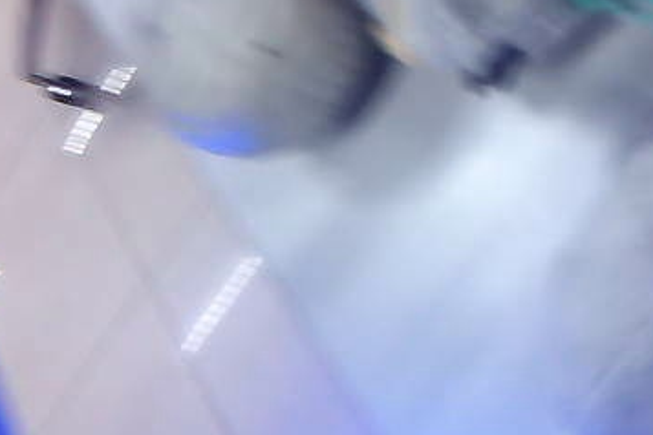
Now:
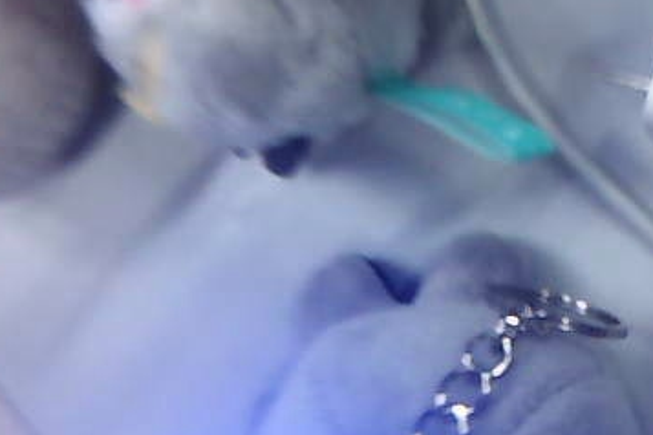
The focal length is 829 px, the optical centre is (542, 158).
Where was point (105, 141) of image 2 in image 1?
[382, 107]
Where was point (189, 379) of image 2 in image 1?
[443, 298]
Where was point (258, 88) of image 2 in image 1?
out of view
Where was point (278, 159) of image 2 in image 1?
[498, 74]
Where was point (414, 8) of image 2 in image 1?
out of view
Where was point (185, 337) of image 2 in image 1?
[440, 262]
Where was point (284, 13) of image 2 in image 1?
out of view
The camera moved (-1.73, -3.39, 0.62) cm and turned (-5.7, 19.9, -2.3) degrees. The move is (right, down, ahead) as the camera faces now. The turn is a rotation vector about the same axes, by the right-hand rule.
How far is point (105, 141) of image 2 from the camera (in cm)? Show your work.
Match in image 1: (382, 107)
Lens distortion: small
Corrected for the turn = (382, 107) rotated by (5.7, -19.9, 2.3) degrees = (47, -5)
Parallax in y = -5 − 141 = -146 px
Pixels from centre = -5 − 158 = -163 px
Depth = (focal length × move down − pixels from centre × move ahead) ÷ parallax = (829 × (-3.39) − (-163) × 0.62) ÷ (-146) = (-2810.31 − (-101.06)) ÷ (-146) = -2709.25 ÷ (-146) = 18.6 cm
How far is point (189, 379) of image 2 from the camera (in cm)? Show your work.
Match in image 1: (443, 298)
Lens distortion: small
Corrected for the turn = (443, 298) rotated by (5.7, -19.9, 2.3) degrees = (123, 214)
Parallax in y = 214 − 379 = -165 px
Pixels from centre = 214 − 158 = 56 px
Depth = (focal length × move down − pixels from centre × move ahead) ÷ parallax = (829 × (-3.39) − 56 × 0.62) ÷ (-165) = (-2810.31 − 34.72) ÷ (-165) = -2845.03 ÷ (-165) = 17.2 cm
